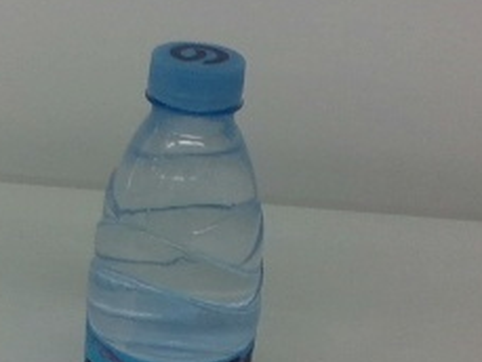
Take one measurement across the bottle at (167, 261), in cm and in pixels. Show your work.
Actual size ≈ 6.0 cm
Opposite edges: (95, 255), (261, 270)
Size in the image = √((261 - 95)² + (270 - 255)²) = 167 px
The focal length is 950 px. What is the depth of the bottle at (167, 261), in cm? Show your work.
Depth = focal length · actual size / size in the image = 950 · 6.0 / 167 = 34.1 cm
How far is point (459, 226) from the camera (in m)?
0.615
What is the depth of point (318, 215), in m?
0.611
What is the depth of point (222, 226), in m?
0.325
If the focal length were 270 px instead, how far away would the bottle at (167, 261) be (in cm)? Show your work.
Depth = focal length · actual size / size in the image = 270 · 6.0 / 167 = 9.7 cm
